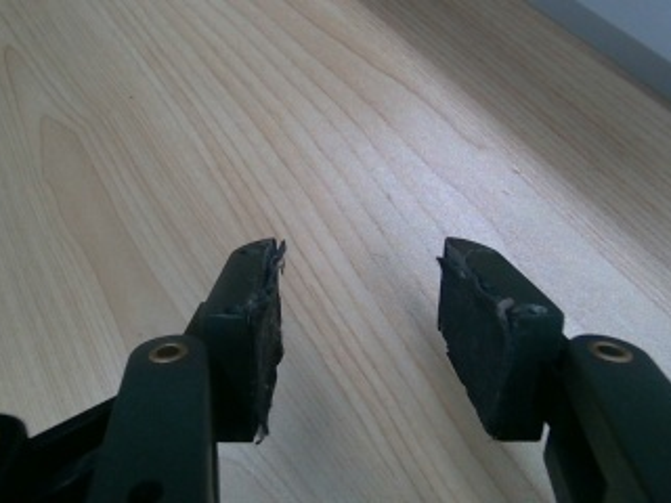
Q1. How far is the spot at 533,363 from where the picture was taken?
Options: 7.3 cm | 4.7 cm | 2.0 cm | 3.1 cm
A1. 7.3 cm

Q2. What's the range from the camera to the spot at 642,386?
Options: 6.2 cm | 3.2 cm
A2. 6.2 cm

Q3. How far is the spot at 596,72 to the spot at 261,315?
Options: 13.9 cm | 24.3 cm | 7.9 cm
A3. 13.9 cm

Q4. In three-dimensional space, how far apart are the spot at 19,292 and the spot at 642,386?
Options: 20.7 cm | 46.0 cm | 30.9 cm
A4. 20.7 cm

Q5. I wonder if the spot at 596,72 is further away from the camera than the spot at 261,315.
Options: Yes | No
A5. Yes

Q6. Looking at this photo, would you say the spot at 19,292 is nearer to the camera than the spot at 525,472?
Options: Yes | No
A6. No

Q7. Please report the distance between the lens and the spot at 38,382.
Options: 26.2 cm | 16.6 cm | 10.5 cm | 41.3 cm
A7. 16.6 cm

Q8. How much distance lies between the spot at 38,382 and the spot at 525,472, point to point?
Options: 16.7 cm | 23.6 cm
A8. 16.7 cm

